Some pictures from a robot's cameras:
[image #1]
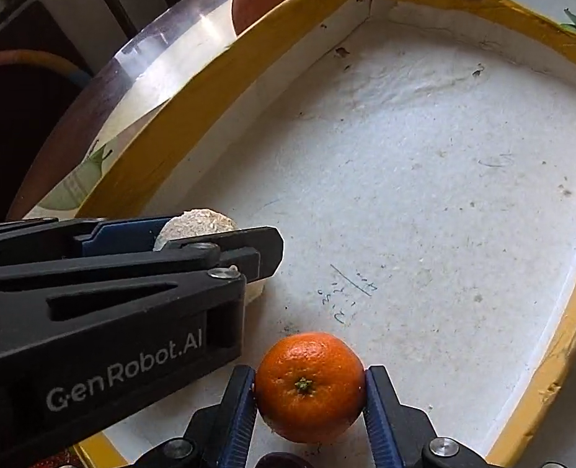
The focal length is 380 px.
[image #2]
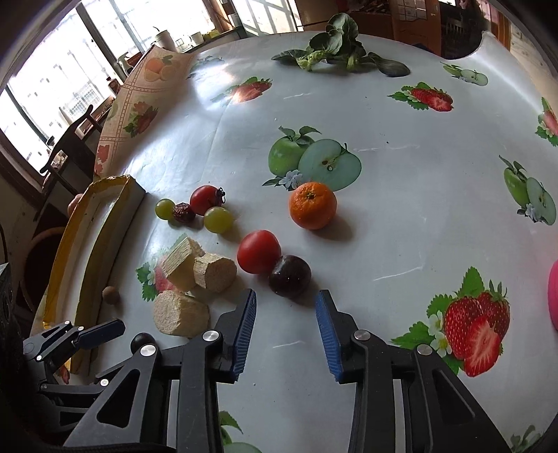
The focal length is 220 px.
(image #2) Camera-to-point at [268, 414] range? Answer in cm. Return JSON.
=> {"result_cm": 10.5}
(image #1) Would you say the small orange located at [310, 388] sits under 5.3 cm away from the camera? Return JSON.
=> {"result": false}
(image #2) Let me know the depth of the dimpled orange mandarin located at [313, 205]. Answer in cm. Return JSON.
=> {"result_cm": 14.5}
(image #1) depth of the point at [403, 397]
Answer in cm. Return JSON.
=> {"result_cm": 12.3}
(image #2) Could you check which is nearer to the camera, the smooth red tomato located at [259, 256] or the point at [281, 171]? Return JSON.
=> {"result": "smooth red tomato located at [259, 256]"}
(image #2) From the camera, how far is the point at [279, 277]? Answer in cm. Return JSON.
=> {"result_cm": 13.5}
